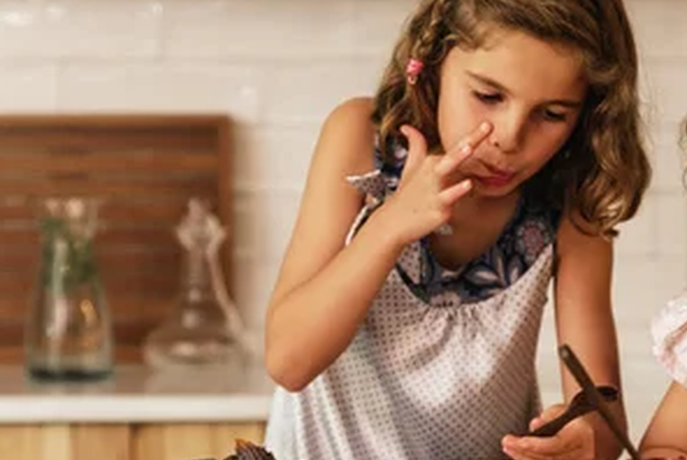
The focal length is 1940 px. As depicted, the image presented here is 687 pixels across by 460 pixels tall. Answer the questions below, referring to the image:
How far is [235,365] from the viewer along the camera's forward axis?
3590 mm

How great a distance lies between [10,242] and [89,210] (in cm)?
34

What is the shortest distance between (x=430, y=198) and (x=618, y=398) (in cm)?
30

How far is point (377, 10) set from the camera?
3789 mm

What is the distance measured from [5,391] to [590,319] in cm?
130

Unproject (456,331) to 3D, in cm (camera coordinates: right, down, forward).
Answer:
(14, 13, 246)

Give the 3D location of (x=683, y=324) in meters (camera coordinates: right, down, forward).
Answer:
(0.40, 0.11, 2.26)

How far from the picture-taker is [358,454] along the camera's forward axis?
2.49 meters

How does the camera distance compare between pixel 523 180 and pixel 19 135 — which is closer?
pixel 523 180

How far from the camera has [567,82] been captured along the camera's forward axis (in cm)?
220

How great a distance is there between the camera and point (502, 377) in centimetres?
247

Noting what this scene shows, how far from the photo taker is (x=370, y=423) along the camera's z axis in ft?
8.11

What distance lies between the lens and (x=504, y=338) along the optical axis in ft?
8.08

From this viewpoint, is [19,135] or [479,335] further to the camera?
[19,135]

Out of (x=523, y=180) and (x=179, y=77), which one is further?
(x=179, y=77)

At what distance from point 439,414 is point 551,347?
1.32 metres

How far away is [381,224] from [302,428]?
443mm

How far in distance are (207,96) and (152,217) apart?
0.86 ft

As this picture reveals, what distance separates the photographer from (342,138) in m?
2.45

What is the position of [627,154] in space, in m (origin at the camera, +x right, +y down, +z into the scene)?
(0.34, -0.09, 2.34)

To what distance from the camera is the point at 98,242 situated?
3.82 metres
